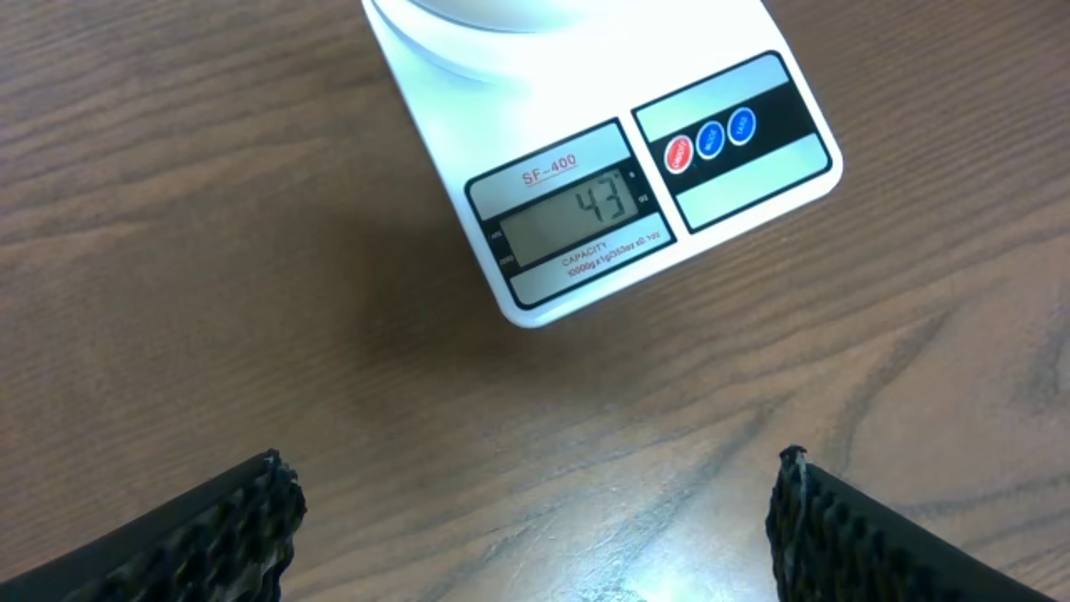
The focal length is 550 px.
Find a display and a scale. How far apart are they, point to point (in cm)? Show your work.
Display: pixel (592, 206), depth ≈ 21.2 cm
Scale: pixel (622, 126), depth ≈ 21.6 cm
Offset across the image ≈ 3.5 cm
Depth offset = 21.6 − 21.2 = 0.4 cm
Total distance = √(offset across the image² + depth offset²) = √(3.5² + 0.4²) = 3.5 cm
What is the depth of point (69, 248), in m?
0.228
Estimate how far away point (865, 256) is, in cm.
22.6
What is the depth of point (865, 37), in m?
0.246
